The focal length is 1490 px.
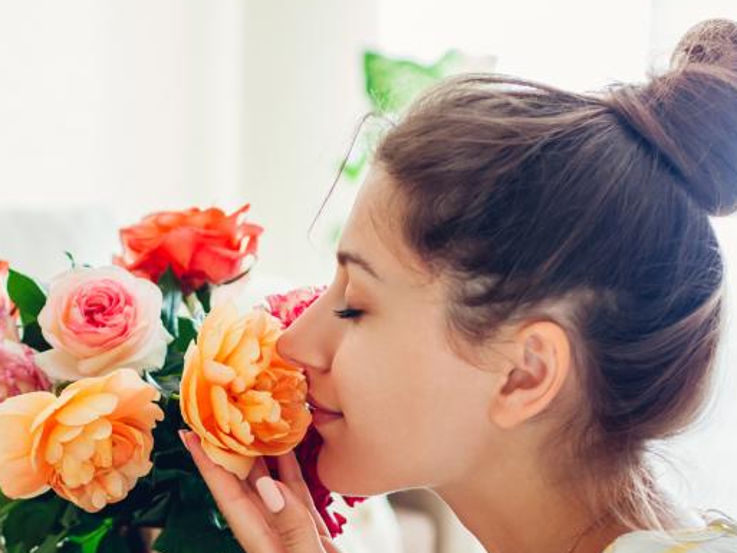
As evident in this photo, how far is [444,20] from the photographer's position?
384 cm

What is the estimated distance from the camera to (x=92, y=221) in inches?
113

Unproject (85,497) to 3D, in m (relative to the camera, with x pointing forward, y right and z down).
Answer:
(1.02, -0.20, 0.15)

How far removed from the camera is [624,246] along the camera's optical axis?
1045mm

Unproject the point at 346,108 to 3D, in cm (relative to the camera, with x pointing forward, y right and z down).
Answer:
(403, -6, -45)

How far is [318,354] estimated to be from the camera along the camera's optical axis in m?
1.11

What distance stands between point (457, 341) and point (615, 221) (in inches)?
5.3

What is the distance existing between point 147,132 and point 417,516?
162 cm

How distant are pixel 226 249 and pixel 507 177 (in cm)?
26

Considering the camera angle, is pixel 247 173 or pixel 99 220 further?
pixel 247 173

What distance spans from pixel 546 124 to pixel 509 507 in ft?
0.95

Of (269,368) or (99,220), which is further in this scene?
(99,220)

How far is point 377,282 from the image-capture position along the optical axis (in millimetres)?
1090

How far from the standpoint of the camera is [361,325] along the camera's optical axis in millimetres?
1094

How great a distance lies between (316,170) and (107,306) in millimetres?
3019

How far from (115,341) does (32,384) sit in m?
0.09

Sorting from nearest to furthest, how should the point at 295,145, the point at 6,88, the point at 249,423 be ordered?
the point at 249,423 < the point at 6,88 < the point at 295,145

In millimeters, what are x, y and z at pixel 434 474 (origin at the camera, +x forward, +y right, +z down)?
(1102, 48, 146)

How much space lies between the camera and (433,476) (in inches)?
43.5

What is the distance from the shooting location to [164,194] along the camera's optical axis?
4043 millimetres

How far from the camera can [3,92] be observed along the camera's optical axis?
3470 millimetres

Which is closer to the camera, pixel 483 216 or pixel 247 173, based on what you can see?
pixel 483 216

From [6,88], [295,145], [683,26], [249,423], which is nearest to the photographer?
[249,423]
